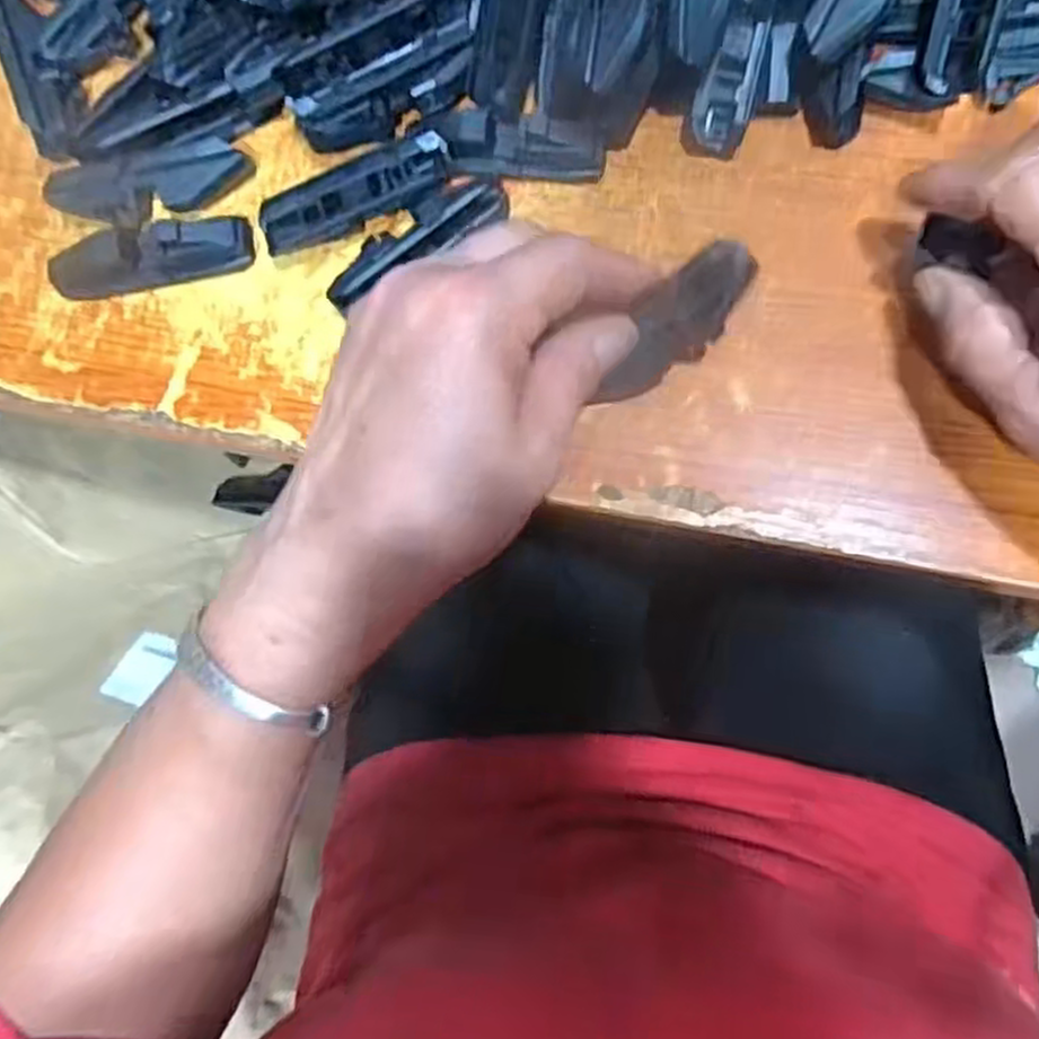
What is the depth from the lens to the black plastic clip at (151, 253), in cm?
31.1
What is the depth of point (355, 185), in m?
0.306
